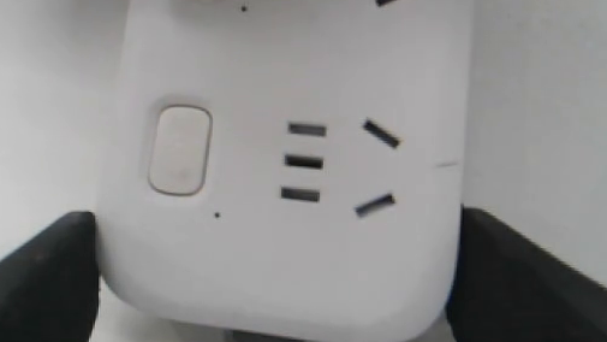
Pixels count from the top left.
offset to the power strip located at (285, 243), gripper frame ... Right 0.1 centimetres; up 1.3 centimetres; back 0.8 centimetres
